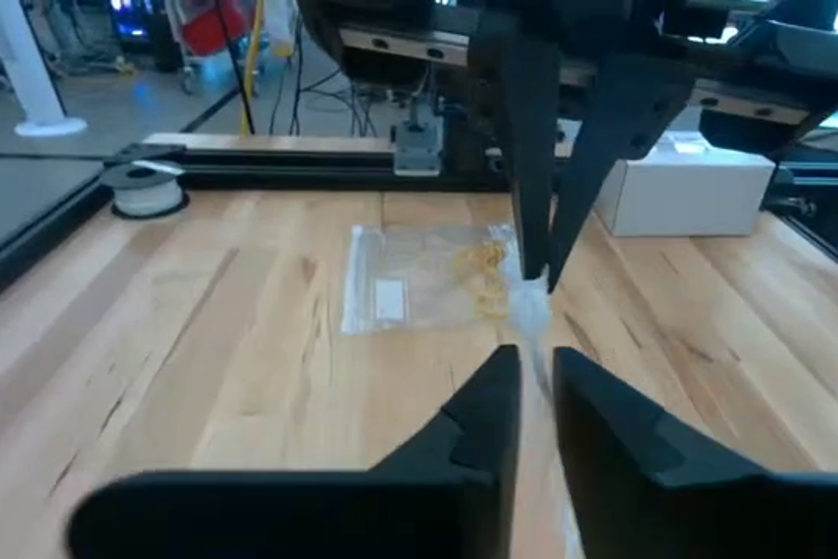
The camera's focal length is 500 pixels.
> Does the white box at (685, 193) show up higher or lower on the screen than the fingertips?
higher
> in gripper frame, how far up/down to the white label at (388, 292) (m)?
down 0.087 m
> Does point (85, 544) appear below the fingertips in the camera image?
yes
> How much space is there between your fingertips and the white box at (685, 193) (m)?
0.439 m
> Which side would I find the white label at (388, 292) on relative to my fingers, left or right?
left
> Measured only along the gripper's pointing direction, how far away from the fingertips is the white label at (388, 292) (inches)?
10.9 in
